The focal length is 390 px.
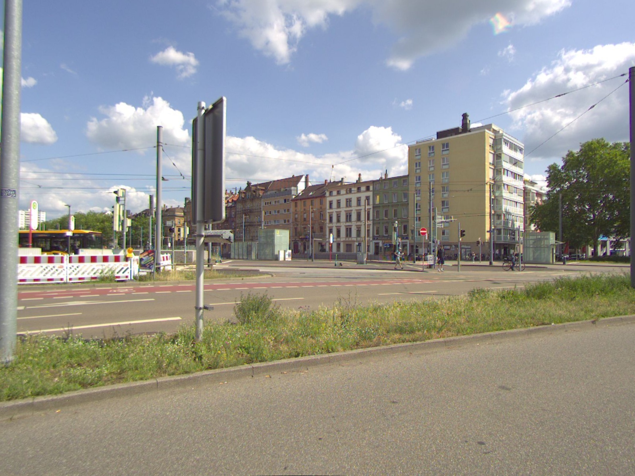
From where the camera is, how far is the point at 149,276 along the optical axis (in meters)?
15.3

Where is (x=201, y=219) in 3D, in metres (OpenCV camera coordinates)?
(-1.65, -0.25, 5.44)

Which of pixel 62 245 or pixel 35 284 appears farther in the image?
pixel 62 245

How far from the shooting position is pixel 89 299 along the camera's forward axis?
10.0m

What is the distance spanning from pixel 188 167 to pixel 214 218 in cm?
130

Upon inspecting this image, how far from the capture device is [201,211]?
5.72 m

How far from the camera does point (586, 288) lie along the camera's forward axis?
37.0 ft

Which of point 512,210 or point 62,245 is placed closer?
point 62,245

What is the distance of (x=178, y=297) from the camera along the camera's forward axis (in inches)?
424

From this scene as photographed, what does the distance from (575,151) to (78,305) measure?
256 ft

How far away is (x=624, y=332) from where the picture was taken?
23.4 ft

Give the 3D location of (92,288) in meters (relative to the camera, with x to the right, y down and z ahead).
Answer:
(-7.25, 1.56, 12.27)

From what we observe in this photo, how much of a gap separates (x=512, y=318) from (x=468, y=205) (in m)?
70.8

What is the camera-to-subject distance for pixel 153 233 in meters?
18.5

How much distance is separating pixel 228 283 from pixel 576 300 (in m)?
10.8

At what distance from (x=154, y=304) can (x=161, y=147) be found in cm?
1232

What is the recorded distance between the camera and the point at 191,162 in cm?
606

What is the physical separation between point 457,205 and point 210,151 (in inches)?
2950

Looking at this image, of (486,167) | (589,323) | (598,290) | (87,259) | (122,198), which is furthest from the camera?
(486,167)

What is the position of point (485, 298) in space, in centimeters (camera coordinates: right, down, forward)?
(435, 151, 1033)

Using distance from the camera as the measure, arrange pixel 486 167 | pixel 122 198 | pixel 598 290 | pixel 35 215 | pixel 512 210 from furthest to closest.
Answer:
pixel 512 210 → pixel 486 167 → pixel 122 198 → pixel 35 215 → pixel 598 290

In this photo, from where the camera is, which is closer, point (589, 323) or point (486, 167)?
point (589, 323)

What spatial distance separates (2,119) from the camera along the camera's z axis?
4116 millimetres
